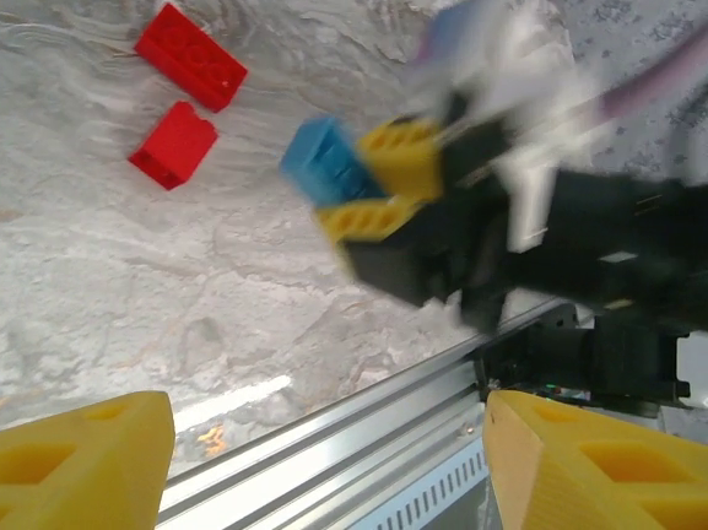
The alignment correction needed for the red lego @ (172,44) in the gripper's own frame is 0.094 metres to the left and 0.051 metres up.
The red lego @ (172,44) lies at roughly 0.290 metres from the camera.
